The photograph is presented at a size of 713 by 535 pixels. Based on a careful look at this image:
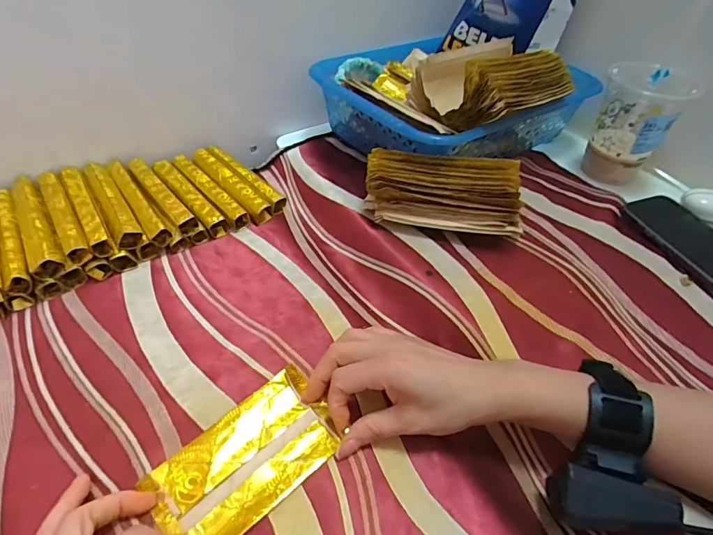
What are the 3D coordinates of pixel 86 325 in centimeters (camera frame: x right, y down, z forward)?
(-23.1, 5.0, 37.3)

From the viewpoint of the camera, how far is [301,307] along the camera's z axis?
15.52 inches

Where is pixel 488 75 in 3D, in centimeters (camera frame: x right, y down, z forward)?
(13.0, -18.9, 42.8)

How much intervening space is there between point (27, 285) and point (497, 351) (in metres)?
0.409

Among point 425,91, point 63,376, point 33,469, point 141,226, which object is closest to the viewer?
point 33,469

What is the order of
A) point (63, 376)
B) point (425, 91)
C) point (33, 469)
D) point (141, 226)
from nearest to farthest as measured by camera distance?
point (33, 469)
point (63, 376)
point (141, 226)
point (425, 91)

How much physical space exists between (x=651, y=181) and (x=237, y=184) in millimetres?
507

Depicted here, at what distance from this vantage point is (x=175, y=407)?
32.0 cm

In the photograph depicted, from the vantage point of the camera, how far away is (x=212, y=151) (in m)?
0.519

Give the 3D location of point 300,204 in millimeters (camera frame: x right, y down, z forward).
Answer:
(-66, -74, 515)

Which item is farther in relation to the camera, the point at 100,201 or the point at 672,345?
the point at 100,201

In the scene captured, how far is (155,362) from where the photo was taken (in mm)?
350

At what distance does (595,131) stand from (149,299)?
0.535 meters

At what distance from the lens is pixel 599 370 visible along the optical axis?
0.302 m

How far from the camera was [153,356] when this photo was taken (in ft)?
1.160

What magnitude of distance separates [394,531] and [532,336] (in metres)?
0.193

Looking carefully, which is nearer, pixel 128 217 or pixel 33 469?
pixel 33 469

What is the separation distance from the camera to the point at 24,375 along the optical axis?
1.113 ft

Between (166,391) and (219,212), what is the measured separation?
0.192m

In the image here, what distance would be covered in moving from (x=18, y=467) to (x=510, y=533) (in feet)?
1.074

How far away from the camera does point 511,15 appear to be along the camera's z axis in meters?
0.511

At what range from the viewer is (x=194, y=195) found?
46.6cm
